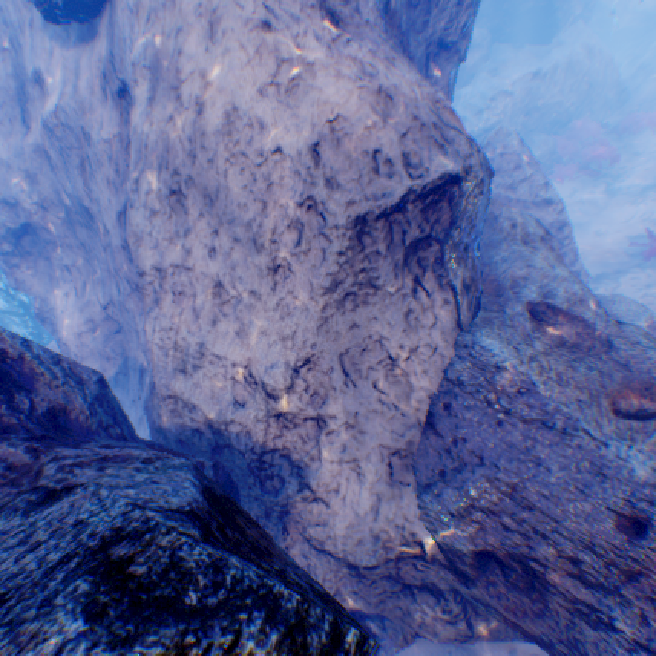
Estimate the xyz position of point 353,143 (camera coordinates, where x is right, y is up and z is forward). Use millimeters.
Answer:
(204, 1748, 4843)

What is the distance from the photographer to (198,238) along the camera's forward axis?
5135 mm

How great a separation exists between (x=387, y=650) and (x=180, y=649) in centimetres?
445

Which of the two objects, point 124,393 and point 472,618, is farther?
point 124,393

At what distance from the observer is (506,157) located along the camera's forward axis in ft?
37.9

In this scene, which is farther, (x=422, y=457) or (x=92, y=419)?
(x=422, y=457)

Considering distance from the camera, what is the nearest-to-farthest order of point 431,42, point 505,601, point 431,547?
point 505,601, point 431,547, point 431,42

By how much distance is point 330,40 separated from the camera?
507 centimetres

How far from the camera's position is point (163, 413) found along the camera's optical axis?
18.3ft

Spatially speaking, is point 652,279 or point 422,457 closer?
point 422,457

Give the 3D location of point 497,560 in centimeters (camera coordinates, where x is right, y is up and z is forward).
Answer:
(142, -201, 431)

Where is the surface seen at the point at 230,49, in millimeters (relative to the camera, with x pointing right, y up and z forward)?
(-979, 2693, 4842)

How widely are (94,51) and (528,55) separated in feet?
58.7

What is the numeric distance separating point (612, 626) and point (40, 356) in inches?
207

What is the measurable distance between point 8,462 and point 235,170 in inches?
131

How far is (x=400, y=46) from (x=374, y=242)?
153 inches

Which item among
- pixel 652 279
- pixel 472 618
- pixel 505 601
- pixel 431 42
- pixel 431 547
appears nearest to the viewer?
pixel 505 601

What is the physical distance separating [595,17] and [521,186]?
21.2m

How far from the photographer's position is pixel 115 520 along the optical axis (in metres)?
1.93

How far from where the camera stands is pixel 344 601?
17.5ft

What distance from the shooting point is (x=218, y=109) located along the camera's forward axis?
4851 millimetres

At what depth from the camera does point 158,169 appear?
17.3ft

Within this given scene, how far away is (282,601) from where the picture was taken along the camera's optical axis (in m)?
1.58
